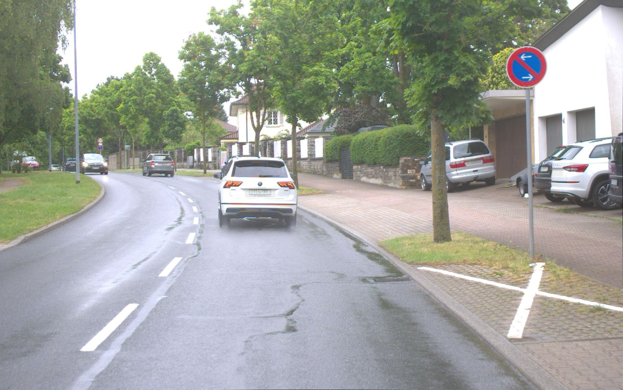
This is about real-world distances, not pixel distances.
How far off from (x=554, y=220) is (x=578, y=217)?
31.6 inches

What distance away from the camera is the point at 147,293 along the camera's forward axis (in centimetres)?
1271

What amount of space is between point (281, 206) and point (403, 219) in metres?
2.90

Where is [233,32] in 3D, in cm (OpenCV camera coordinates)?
(-379, -782, 5550)

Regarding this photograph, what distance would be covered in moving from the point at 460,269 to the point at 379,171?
1413 inches

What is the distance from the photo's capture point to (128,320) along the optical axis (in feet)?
35.0

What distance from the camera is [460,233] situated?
20.0 meters

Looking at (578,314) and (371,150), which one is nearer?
(578,314)

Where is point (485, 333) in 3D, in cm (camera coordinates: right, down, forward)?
(158, 127, 998)

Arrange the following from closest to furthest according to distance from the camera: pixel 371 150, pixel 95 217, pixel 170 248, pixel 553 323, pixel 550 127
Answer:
1. pixel 553 323
2. pixel 170 248
3. pixel 95 217
4. pixel 550 127
5. pixel 371 150

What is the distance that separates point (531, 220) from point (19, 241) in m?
10.5

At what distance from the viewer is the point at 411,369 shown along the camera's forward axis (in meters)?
8.39

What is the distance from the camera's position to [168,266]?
1602 cm

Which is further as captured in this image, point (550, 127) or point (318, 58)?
point (318, 58)

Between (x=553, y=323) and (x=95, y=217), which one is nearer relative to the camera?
(x=553, y=323)

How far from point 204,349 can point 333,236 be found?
1306 centimetres

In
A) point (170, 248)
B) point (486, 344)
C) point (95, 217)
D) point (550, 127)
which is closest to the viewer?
point (486, 344)

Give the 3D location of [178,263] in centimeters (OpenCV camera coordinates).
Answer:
(-192, 105, 1635)

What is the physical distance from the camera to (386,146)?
1920 inches

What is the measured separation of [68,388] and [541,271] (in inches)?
326

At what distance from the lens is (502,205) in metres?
28.0

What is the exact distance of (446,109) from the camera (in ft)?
62.1

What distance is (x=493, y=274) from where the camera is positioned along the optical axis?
14358 mm
